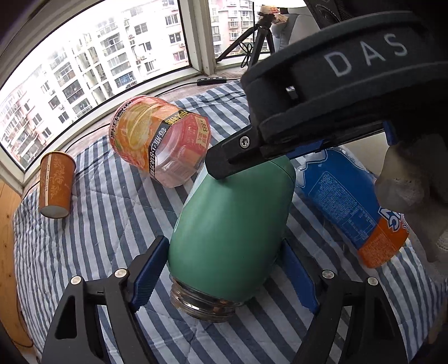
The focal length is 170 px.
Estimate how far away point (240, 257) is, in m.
0.082
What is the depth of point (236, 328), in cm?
11.4
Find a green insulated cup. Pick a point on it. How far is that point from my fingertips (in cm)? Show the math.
Where the fingertips would meet: at (224, 236), depth ≈ 13.1 cm
Green insulated cup: at (227, 234), depth ≈ 8.5 cm
Forward = object depth - fingertip depth = 8.5 - 13.1 = -4.6 cm
Right of the fingertips ≈ 0.2 cm
Down from the fingertips ≈ -1.3 cm
Total distance = sqrt(forward^2 + right^2 + down^2) = sqrt((-4.6)^2 + 0.2^2 + (-1.3)^2) = 4.8 cm
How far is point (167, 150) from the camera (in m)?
0.138
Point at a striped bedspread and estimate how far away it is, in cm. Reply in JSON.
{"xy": [120, 209], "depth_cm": 18.1}
